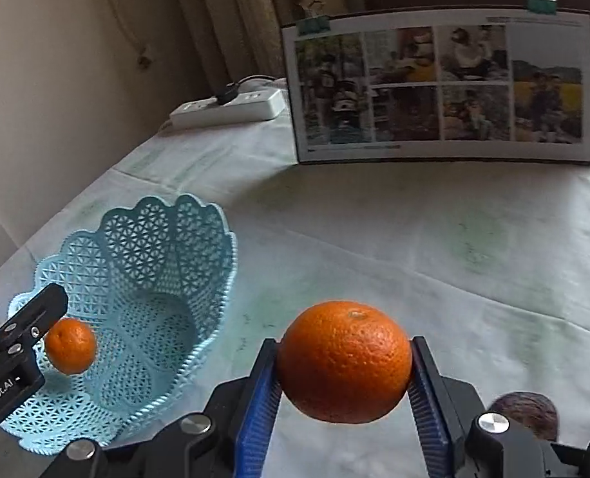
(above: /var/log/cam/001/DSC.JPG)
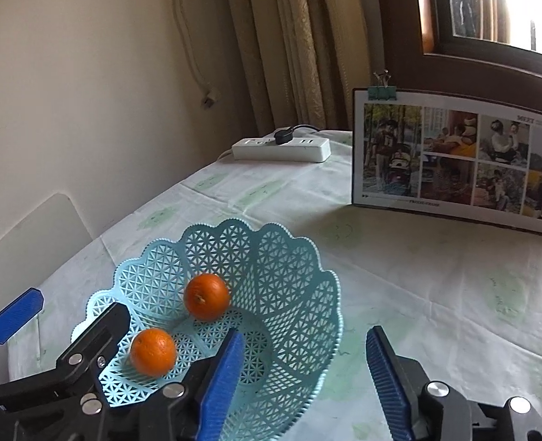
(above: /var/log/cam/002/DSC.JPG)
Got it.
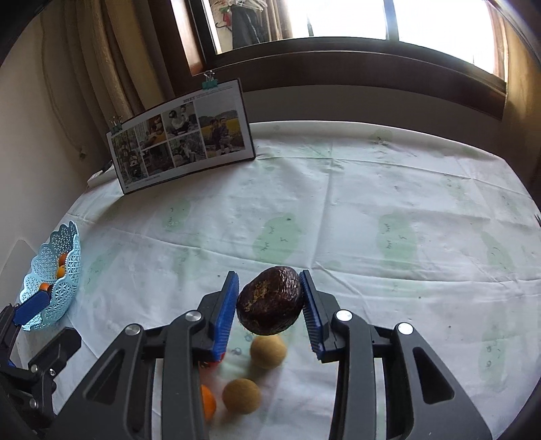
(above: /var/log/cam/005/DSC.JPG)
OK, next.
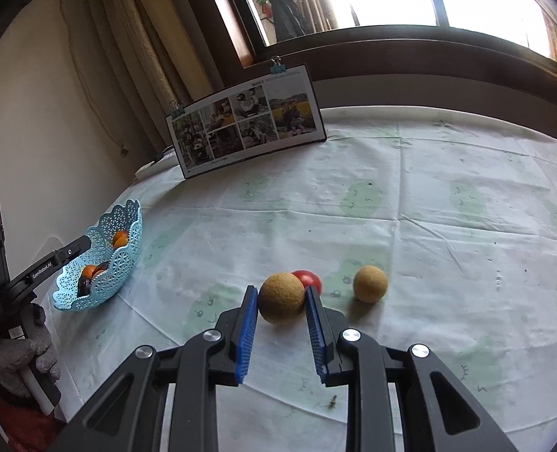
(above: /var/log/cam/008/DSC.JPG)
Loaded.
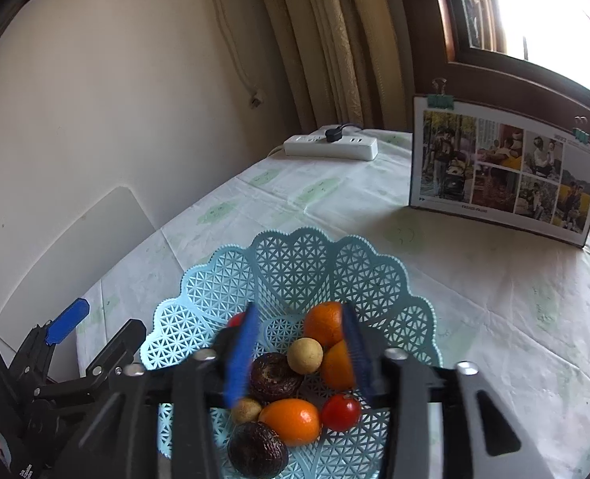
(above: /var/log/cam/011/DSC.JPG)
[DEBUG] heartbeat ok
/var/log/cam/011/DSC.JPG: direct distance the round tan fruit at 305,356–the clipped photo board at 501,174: 28.7 centimetres
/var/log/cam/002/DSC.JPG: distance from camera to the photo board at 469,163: 26.2 centimetres
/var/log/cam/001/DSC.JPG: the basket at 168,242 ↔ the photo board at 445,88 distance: 27.1 centimetres
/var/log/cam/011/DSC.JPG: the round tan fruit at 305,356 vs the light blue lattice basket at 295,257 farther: The light blue lattice basket
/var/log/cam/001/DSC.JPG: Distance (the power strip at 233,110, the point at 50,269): 33.4 centimetres
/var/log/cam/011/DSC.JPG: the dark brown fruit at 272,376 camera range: 15.0 centimetres
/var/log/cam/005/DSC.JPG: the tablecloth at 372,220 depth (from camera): 20.1 centimetres
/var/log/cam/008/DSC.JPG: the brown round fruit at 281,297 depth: 10.9 centimetres
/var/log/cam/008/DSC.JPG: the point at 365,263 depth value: 17.6 centimetres
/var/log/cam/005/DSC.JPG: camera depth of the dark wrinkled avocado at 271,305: 9.6 centimetres
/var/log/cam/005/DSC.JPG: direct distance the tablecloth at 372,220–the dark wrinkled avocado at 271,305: 15.8 centimetres
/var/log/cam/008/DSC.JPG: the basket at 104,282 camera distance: 20.2 centimetres
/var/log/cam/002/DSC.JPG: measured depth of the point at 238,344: 11.0 centimetres
